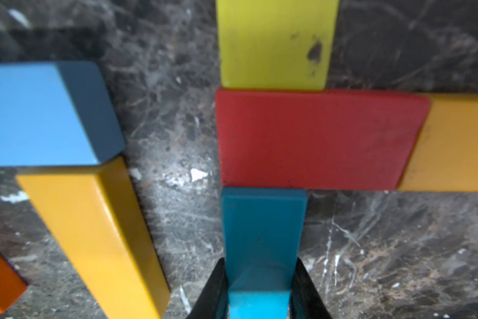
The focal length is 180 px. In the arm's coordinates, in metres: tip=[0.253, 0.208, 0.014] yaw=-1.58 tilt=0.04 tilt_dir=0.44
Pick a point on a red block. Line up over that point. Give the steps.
Red block: at (318, 140)
Where the gripper would land: (258, 263)
Gap right in the image ≈ 0.017 m
Gap up in the image ≈ 0.067 m
Image right, in the arm's axes = (cos(yaw), sin(yaw)) = (cos(-1.58), sin(-1.58)) = (-0.009, -1.000)
Image up, in the arm's axes = (-sin(yaw), cos(yaw)) = (1.000, -0.009)
Move = gap right × image right + gap up × image up = 0.017 × (-0.009, -1.000) + 0.067 × (1.000, -0.009) = (0.067, -0.018) m
New position = tip + move = (0.253, 0.208) + (0.067, -0.018) = (0.320, 0.190) m
Distance to move = √(0.067² + (-0.018)²) = 0.069 m
Already lined up (within 0.02 m)? 0.069 ≥ 0.02, so no
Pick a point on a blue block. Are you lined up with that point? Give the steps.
Blue block: at (263, 219)
Where the gripper would land: (258, 263)
Gap right in the image ≈ 0.002 m
Gap up in the image ≈ 0.040 m
Image right, in the arm's axes = (cos(yaw), sin(yaw)) = (cos(-1.58), sin(-1.58)) = (-0.009, -1.000)
Image up, in the arm's axes = (-sin(yaw), cos(yaw)) = (1.000, -0.009)
Move = gap right × image right + gap up × image up = 0.002 × (-0.009, -1.000) + 0.040 × (1.000, -0.009) = (0.040, -0.002) m
New position = tip + move = (0.253, 0.208) + (0.040, -0.002) = (0.293, 0.206) m
Distance to move = √(0.040² + (-0.002)²) = 0.040 m
Lined up (within 0.02 m)? 0.040 ≥ 0.02, so no
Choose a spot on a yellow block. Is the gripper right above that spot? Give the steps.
Yellow block: at (276, 41)
Where the gripper would land: (258, 263)
Gap right in the image ≈ 0.003 m
Gap up in the image ≈ 0.092 m
Image right, in the arm's axes = (cos(yaw), sin(yaw)) = (cos(-1.58), sin(-1.58)) = (-0.009, -1.000)
Image up, in the arm's axes = (-sin(yaw), cos(yaw)) = (1.000, -0.009)
Move = gap right × image right + gap up × image up = 0.003 × (-0.009, -1.000) + 0.092 × (1.000, -0.009) = (0.092, -0.004) m
New position = tip + move = (0.253, 0.208) + (0.092, -0.004) = (0.345, 0.204) m
Distance to move = √(0.092² + (-0.004)²) = 0.092 m
Lined up (within 0.02 m)? 0.092 ≥ 0.02, so no
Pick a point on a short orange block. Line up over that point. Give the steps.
Short orange block: at (467, 143)
Where the gripper would land: (258, 263)
Gap right in the image ≈ 0.064 m
Gap up in the image ≈ 0.067 m
Image right, in the arm's axes = (cos(yaw), sin(yaw)) = (cos(-1.58), sin(-1.58)) = (-0.009, -1.000)
Image up, in the arm's axes = (-sin(yaw), cos(yaw)) = (1.000, -0.009)
Move = gap right × image right + gap up × image up = 0.064 × (-0.009, -1.000) + 0.067 × (1.000, -0.009) = (0.066, -0.065) m
New position = tip + move = (0.253, 0.208) + (0.066, -0.065) = (0.319, 0.143) m
Distance to move = √(0.066² + (-0.065)²) = 0.093 m
Already lined up (within 0.02 m)? 0.093 ≥ 0.02, so no
